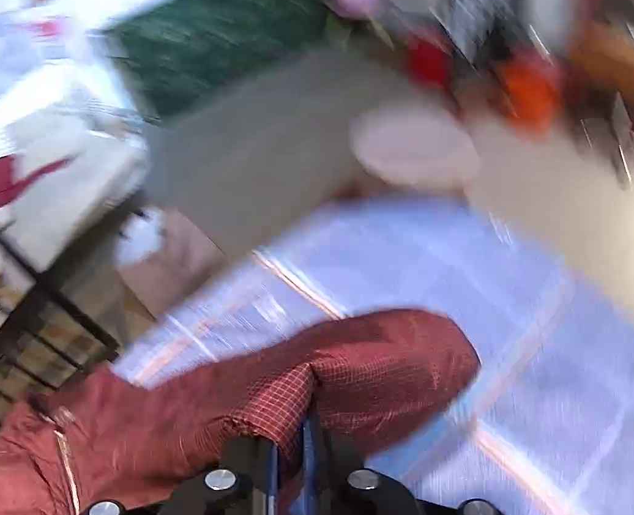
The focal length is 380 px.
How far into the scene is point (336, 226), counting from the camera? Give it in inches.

The camera is 20.5 in from point (336, 226).

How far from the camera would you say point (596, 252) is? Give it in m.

About 1.184 m from the camera.

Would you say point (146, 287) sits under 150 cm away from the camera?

Yes

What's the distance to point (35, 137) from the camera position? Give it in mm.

Estimated at 1264 mm.

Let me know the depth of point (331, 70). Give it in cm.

It's about 219.4 cm away.

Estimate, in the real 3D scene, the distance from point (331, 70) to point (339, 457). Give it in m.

I'd say 2.455 m.

